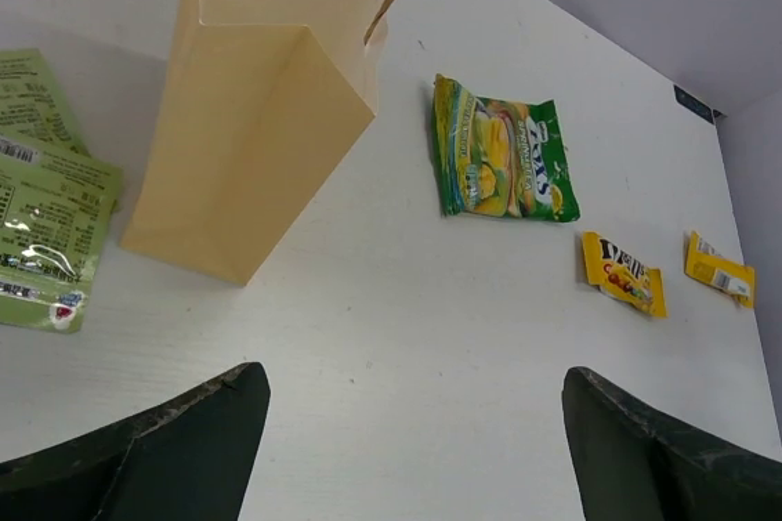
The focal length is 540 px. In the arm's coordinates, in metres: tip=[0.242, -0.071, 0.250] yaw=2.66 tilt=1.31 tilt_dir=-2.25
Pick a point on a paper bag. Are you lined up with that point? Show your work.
Paper bag: at (271, 90)
Going straight down, the gripper lands at: (198, 452)
Gap right in the picture ≈ -0.033 m (measured parallel to the ground, though from here the point appears right of the landing spot)
Gap up in the picture ≈ 0.130 m
Picture right, in the arm's axes = (cos(yaw), sin(yaw)) = (cos(2.66), sin(2.66)) = (-0.886, 0.463)
Picture up, in the arm's axes = (-sin(yaw), cos(yaw)) = (-0.463, -0.886)
Move = gap right × picture right + gap up × picture up = -0.033 × (-0.886, 0.463) + 0.130 × (-0.463, -0.886) = (-0.031, -0.130) m
New position = tip + move = (0.242, -0.071) + (-0.031, -0.130) = (0.211, -0.201) m
Distance to move = √((-0.031)² + (-0.130)²) = 0.134 m
Lined up (within 0.02 m)? 0.134 ≥ 0.02, so no
